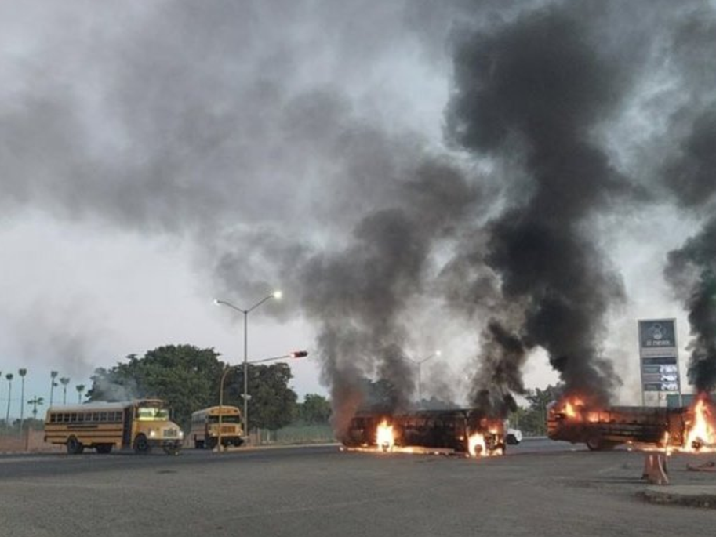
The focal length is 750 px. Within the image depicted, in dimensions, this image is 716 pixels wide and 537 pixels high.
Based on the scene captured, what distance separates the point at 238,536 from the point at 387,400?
43.9 metres

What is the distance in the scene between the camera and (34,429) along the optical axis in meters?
60.4

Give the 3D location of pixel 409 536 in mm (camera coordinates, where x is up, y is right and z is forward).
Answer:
(-3623, 700, 10046)

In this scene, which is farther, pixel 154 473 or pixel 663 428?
pixel 663 428

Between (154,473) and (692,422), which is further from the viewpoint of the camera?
(692,422)

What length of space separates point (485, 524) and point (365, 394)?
1630 inches

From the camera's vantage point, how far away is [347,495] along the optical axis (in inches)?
619

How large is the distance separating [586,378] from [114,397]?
35.1m

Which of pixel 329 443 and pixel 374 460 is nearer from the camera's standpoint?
pixel 374 460

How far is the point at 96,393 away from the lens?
190ft

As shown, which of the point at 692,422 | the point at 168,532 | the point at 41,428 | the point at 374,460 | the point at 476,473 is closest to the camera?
the point at 168,532

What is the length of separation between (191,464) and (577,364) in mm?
26248

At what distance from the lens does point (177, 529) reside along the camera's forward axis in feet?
35.6

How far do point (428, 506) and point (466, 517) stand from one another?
1593 millimetres

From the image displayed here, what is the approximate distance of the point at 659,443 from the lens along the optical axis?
36.8m

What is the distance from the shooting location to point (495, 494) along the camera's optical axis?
15.7 meters

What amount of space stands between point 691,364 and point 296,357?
79.4ft

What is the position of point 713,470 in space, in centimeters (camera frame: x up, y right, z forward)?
(-584, 1024, 2131)

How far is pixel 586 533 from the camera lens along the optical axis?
10.3 metres

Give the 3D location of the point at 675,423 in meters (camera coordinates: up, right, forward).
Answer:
(-7.57, 15.46, 36.02)

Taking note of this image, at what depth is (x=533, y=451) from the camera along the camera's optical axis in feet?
130

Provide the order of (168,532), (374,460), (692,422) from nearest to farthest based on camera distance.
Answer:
(168,532) → (374,460) → (692,422)

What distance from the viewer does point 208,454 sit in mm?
38896
